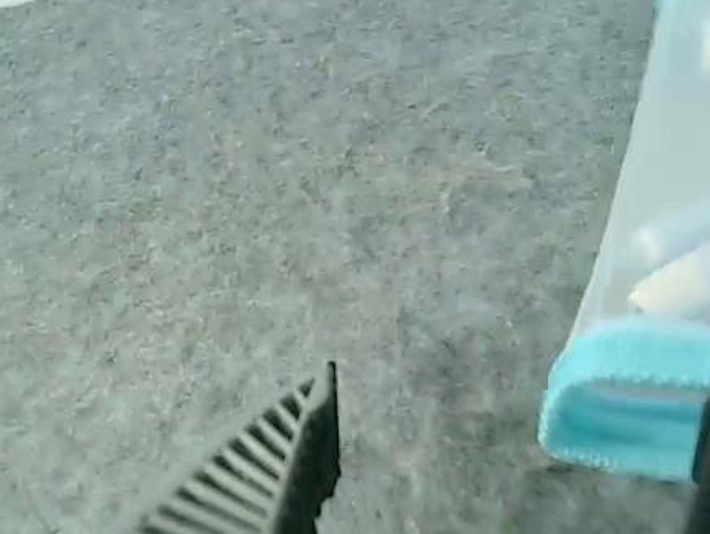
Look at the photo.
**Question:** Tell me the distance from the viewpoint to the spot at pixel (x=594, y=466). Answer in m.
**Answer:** 0.190 m.

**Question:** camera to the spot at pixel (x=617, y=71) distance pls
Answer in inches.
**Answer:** 9.7 in.

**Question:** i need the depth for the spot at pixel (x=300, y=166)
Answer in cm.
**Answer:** 26.3 cm.

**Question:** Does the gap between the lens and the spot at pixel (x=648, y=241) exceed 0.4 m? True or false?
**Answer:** False.

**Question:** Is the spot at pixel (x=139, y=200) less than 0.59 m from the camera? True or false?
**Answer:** True.

